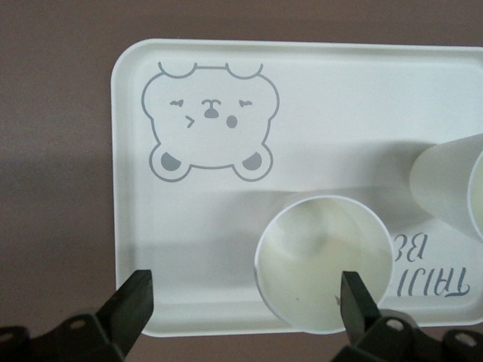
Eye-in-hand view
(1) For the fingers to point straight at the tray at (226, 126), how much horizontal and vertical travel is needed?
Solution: About 0.8 inches to the left and 3.4 inches up.
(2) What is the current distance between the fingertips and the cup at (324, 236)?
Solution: Roughly 4.2 inches.
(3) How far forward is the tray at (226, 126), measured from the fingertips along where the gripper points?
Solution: About 3.5 inches.
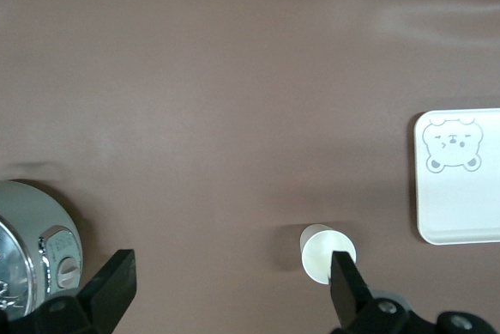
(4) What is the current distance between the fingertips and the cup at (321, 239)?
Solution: Roughly 13.2 inches.
